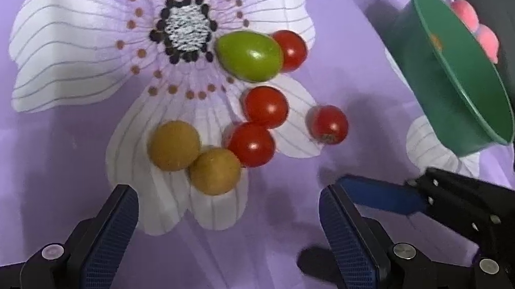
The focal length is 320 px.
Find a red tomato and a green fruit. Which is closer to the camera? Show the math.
Red tomato: at (252, 143), depth ~ 17.4 cm
Green fruit: at (252, 56), depth ~ 20.4 cm
Compare the depths: 17.4 < 20.4
Answer: red tomato
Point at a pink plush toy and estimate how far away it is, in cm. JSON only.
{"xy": [462, 7], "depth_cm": 54.7}
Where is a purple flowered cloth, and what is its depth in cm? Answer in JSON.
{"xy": [27, 7], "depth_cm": 14.3}
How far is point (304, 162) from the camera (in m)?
0.21
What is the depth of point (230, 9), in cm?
22.7
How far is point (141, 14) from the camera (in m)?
0.19
